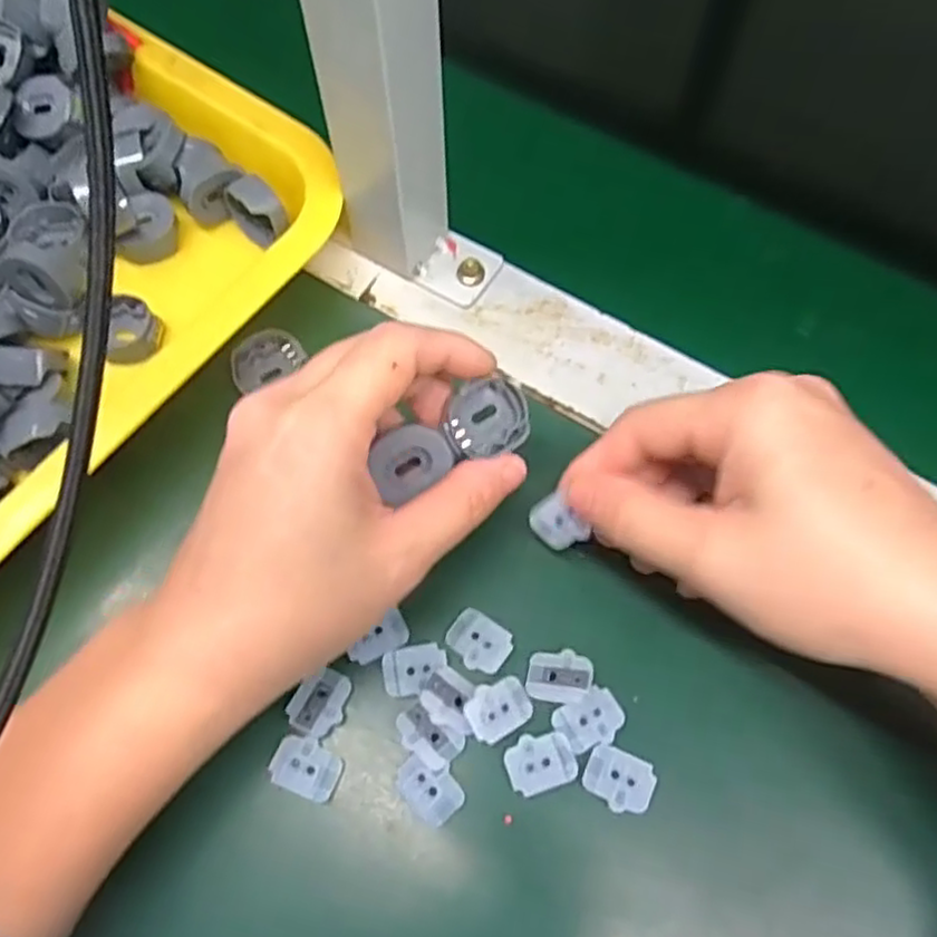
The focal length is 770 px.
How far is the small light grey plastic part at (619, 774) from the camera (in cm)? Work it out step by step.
Edge pixels: (585, 766), (651, 798)
True size ≈ 2.3 cm
Size in pixels = √((651 - 585)² + (798 - 766)²) = 73 px
Distance from the camera = focal length · true size / size in pixels = 770 · 2.3 / 73 = 24.3 cm
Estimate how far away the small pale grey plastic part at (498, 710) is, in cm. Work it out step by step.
Edge pixels: (469, 724), (527, 694)
True size ≈ 2.1 cm
Size in pixels = √((527 - 469)² + (724 - 694)²) = 65 px
Distance from the camera = focal length · true size / size in pixels = 770 · 2.1 / 65 = 24.9 cm
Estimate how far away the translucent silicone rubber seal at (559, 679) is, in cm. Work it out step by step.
Edge pixels: (526, 676), (593, 676)
True size ≈ 2.2 cm
Size in pixels = 593 - 526 = 67 px
Distance from the camera = focal length · true size / size in pixels = 770 · 2.2 / 67 = 25.3 cm
